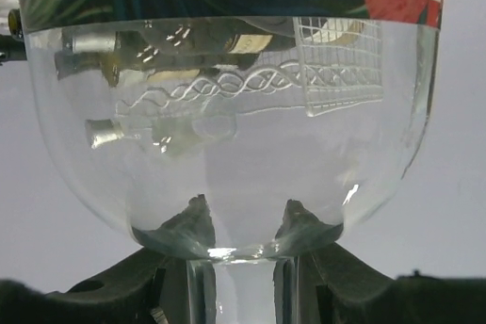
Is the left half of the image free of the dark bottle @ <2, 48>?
No

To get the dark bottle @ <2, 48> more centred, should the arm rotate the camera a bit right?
No

